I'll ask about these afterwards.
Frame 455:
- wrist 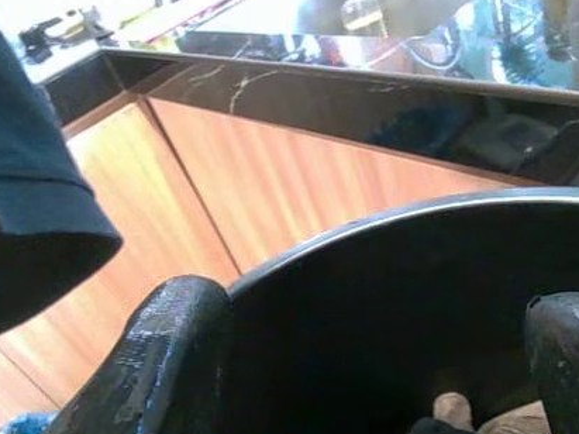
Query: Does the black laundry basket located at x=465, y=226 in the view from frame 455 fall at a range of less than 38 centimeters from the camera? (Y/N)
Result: Y
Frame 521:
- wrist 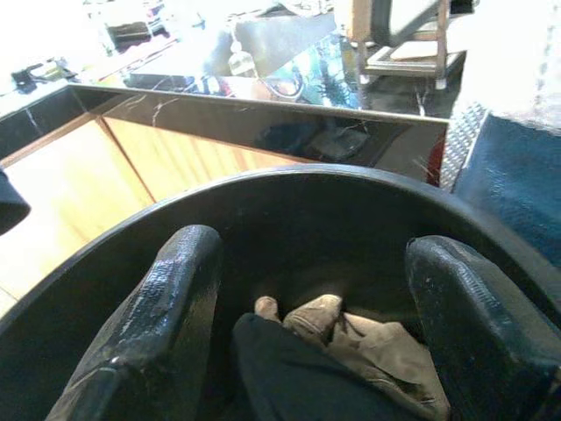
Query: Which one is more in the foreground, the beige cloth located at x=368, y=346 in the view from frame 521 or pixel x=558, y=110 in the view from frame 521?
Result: pixel x=558, y=110 in the view from frame 521
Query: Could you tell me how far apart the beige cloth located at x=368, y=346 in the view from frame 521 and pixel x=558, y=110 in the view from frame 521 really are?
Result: 20.3 centimeters
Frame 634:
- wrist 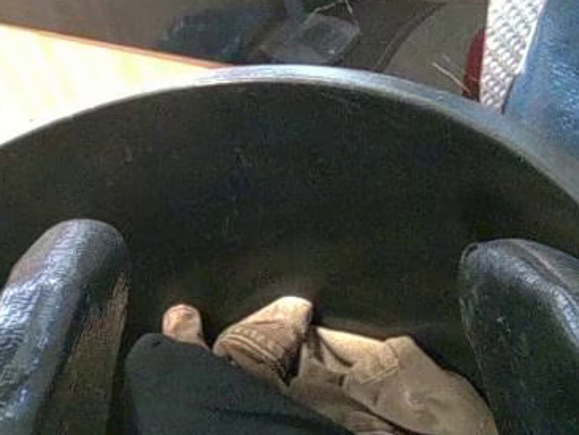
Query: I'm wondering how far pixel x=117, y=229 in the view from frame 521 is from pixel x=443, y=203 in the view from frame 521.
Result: 20.8 centimeters
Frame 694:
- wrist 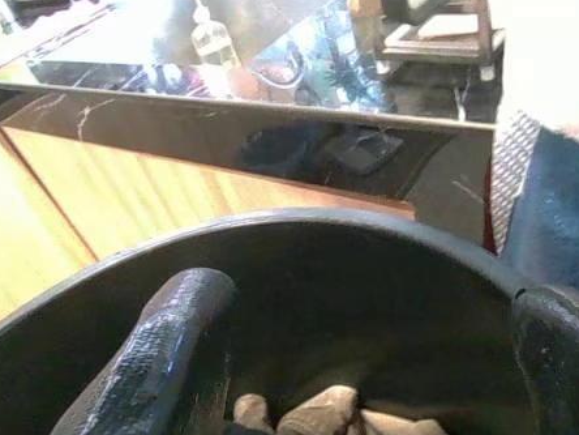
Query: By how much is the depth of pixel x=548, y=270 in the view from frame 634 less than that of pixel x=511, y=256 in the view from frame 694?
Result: 28.1 centimeters
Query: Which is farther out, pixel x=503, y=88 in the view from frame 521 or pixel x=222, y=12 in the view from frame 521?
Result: pixel x=222, y=12 in the view from frame 521
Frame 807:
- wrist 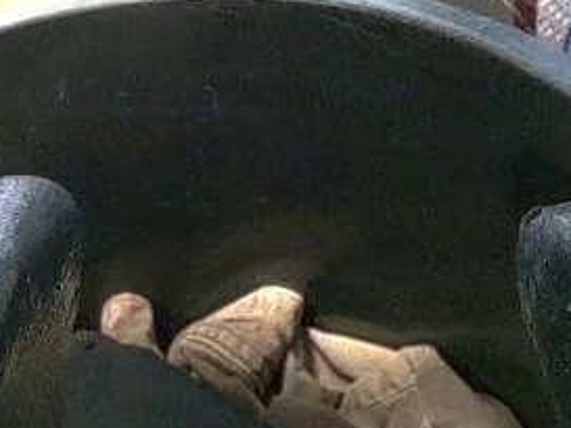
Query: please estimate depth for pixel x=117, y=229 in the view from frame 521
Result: 24.7 centimeters
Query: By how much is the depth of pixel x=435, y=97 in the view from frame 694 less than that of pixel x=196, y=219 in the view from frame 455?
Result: 93.8 centimeters
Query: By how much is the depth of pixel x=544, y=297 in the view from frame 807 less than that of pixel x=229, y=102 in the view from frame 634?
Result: 14.3 centimeters
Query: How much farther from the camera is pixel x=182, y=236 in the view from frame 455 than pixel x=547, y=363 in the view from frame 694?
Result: 131.4 centimeters
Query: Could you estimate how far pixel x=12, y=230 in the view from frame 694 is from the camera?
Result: 128.8 centimeters
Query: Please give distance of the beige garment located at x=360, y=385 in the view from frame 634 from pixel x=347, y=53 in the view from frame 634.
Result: 27.5 centimeters
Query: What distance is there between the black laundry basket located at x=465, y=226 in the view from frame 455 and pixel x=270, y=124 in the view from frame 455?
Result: 66.1 centimeters
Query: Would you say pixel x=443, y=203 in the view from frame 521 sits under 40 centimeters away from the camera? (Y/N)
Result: Y
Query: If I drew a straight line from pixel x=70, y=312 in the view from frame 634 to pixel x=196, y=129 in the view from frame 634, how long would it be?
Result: 19.1 centimeters
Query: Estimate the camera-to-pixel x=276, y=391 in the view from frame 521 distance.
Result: 24.1 centimeters
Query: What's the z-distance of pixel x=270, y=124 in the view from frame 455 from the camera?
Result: 88.2 centimeters
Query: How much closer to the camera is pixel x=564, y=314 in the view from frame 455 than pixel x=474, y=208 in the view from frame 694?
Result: 37.4 centimeters
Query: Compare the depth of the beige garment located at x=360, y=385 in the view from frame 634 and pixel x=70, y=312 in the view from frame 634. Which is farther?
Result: the beige garment located at x=360, y=385 in the view from frame 634
